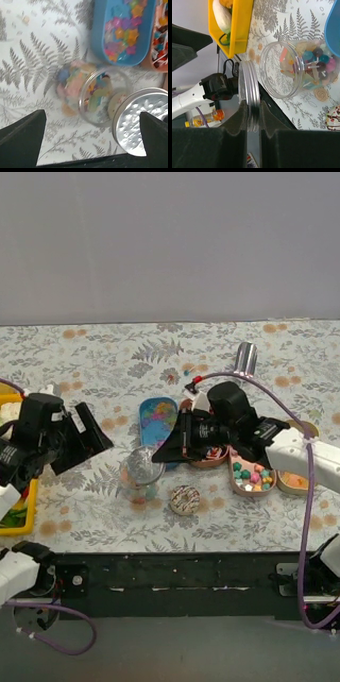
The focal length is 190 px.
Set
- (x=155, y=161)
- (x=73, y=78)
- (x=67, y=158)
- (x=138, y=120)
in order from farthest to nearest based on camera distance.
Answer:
(x=67, y=158) → (x=73, y=78) → (x=138, y=120) → (x=155, y=161)

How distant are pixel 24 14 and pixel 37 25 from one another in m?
0.023

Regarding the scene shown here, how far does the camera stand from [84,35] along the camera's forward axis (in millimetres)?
325

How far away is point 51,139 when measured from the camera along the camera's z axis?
34.0 cm

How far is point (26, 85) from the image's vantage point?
0.982 feet

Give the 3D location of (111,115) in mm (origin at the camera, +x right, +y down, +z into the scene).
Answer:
(54, 62, 374)

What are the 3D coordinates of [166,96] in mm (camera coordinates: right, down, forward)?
(91, 13, 203)

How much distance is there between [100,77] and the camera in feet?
0.975

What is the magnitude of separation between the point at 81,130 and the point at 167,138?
0.287 metres

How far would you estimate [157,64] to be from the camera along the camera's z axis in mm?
397

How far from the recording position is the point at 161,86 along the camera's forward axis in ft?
1.455

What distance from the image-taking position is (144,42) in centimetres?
34.6

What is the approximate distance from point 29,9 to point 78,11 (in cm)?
7.6

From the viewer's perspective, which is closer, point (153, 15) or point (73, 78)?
point (73, 78)

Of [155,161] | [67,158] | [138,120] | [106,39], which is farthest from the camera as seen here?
[67,158]

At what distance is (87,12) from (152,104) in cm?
19.4

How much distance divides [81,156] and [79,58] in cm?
19.6

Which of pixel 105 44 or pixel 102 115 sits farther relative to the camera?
pixel 102 115

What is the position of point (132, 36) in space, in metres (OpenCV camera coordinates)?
(0.091, -0.089, 0.351)

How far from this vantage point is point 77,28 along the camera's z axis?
31.7 centimetres

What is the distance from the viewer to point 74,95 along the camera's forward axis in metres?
0.265

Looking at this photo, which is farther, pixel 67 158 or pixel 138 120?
pixel 67 158
